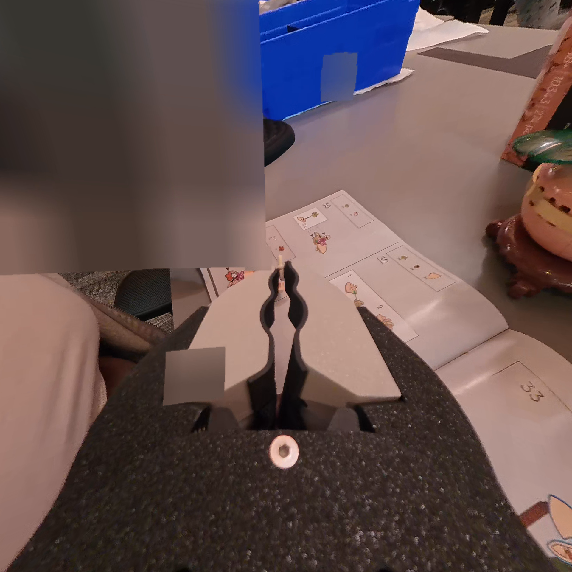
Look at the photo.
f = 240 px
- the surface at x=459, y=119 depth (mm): 323
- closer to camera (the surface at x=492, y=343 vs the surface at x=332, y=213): surface at x=492, y=343
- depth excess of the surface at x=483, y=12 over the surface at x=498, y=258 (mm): 2058
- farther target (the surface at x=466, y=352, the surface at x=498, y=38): surface at x=498, y=38
